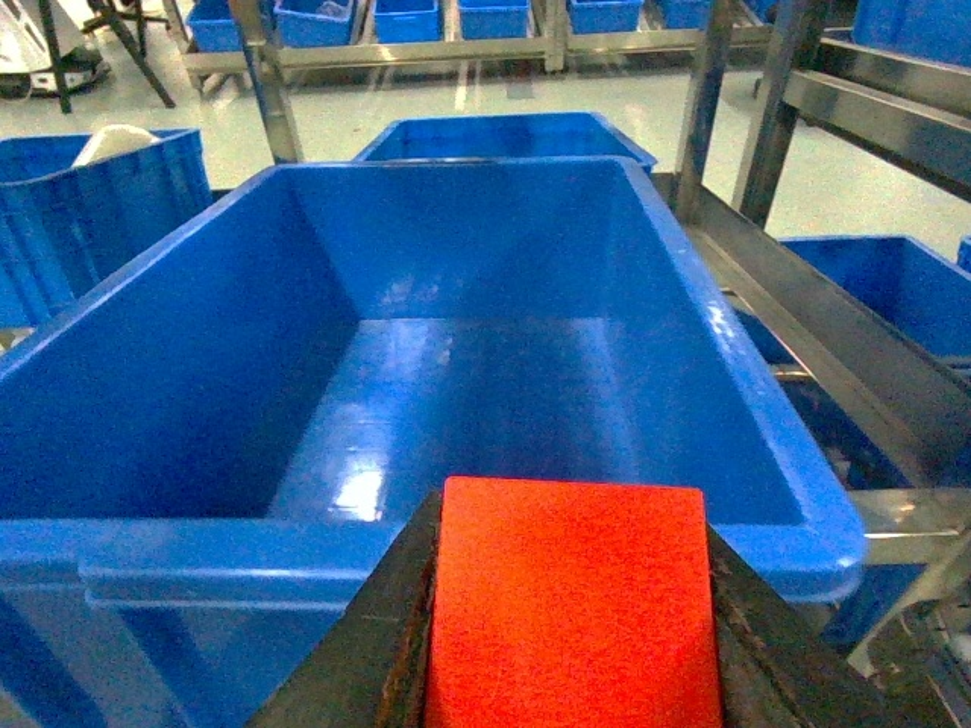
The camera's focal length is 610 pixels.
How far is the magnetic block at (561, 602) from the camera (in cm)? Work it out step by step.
Physical span ~ 3.5 cm
Edge pixels: (433, 602), (712, 602)
Span in pixels = 712 - 433 = 279 px
Distance from the camera = focal length * physical span / span in pixels = 610 * 3.5 / 279 = 7.7 cm
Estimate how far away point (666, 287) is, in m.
0.380
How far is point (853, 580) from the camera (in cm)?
17.7
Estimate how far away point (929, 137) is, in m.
0.607
